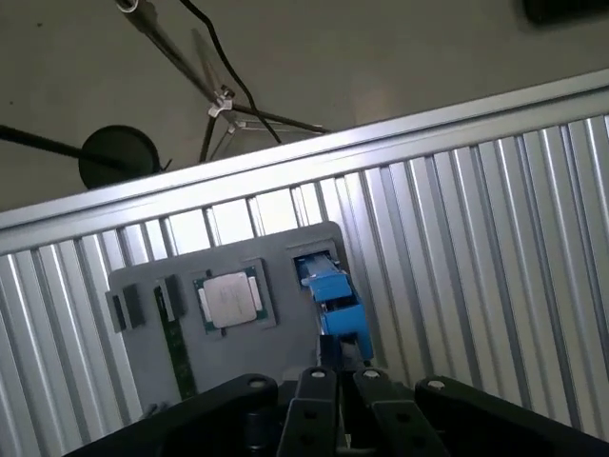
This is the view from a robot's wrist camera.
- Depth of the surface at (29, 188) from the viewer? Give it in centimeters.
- 114.6 centimeters
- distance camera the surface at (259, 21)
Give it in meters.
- 1.156 meters
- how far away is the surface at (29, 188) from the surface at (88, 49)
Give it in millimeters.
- 464 millimeters
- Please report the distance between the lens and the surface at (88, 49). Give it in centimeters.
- 115.0 centimeters
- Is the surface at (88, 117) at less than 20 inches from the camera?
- no
